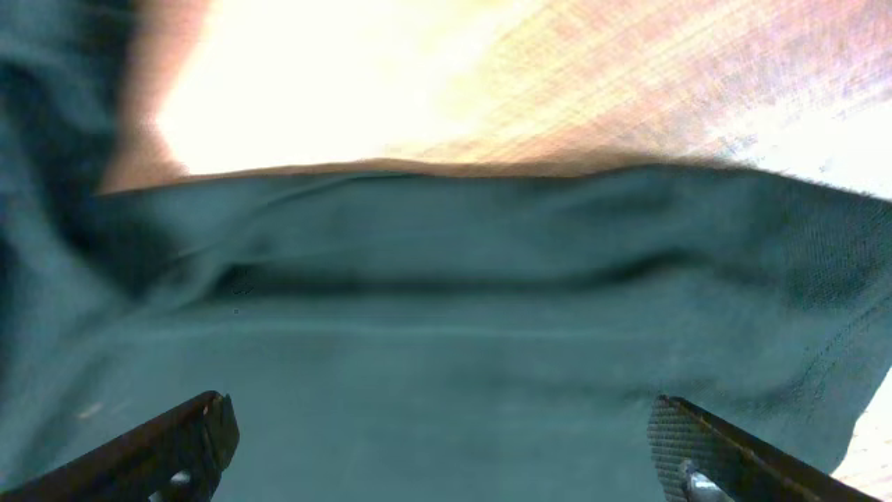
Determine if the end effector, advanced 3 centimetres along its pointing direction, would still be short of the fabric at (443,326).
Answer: Yes.
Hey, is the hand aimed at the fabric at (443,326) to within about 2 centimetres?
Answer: No.
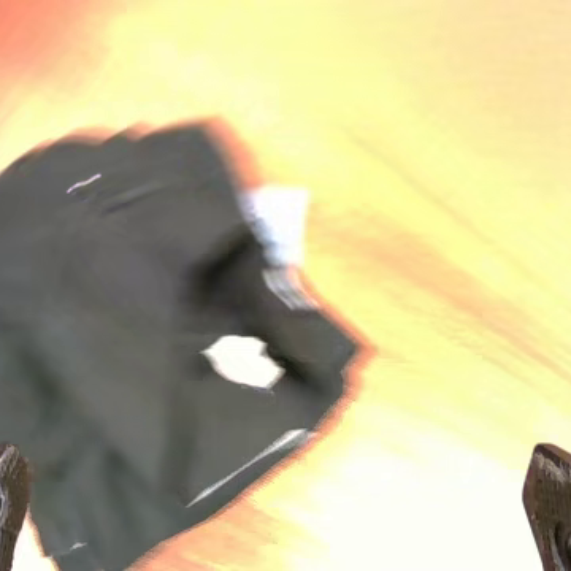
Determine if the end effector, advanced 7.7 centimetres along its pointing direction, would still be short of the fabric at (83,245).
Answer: Yes.
